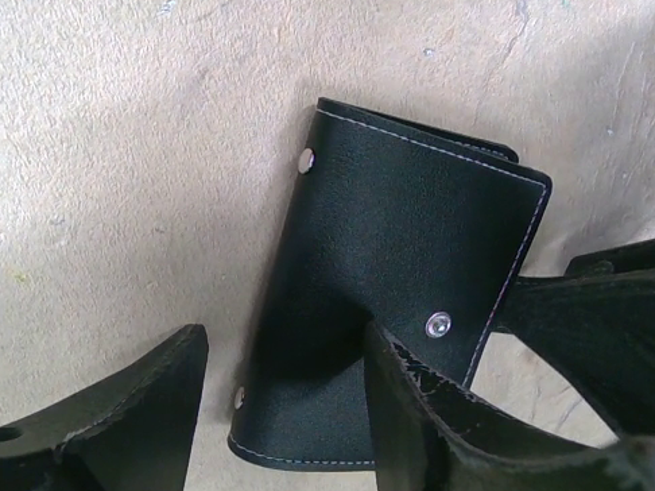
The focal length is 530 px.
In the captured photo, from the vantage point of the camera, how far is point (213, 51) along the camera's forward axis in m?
0.128

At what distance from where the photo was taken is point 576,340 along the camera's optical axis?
15.1 cm

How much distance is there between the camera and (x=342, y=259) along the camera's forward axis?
0.142 metres

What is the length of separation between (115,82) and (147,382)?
0.233 ft

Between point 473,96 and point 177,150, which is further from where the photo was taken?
point 473,96

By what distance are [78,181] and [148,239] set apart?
0.022 m

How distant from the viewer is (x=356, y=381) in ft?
0.516

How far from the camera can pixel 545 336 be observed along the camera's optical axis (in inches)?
6.27

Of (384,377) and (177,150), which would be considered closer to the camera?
(384,377)

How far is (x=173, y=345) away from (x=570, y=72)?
0.148 m

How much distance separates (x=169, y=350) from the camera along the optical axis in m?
0.117

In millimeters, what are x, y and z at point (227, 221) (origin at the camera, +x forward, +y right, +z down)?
(143, -28, -6)

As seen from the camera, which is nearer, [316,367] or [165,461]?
[165,461]

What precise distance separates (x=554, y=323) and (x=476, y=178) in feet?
0.162

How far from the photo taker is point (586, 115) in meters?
0.178

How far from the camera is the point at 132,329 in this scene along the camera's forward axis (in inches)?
5.63

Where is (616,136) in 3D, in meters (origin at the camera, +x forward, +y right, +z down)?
(0.187, 0.102, -0.038)

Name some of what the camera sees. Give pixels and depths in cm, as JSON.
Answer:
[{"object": "beige table", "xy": [76, 120], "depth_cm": 12.1}, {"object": "card holder", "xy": [399, 269], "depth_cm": 14.8}]
